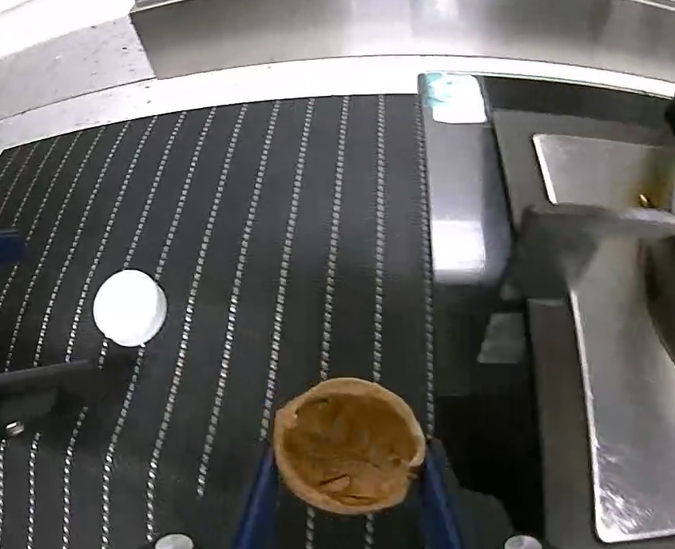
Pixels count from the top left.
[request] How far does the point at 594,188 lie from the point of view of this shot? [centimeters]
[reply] 20.5 centimeters from the camera.
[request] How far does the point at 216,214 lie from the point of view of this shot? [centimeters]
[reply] 23.4 centimeters from the camera.
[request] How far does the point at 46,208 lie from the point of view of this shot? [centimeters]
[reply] 25.9 centimeters from the camera.
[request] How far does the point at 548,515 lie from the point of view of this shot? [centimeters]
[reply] 13.6 centimeters from the camera.
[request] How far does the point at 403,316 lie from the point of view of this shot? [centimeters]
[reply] 19.3 centimeters from the camera.
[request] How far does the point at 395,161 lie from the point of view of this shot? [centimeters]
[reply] 24.0 centimeters from the camera.
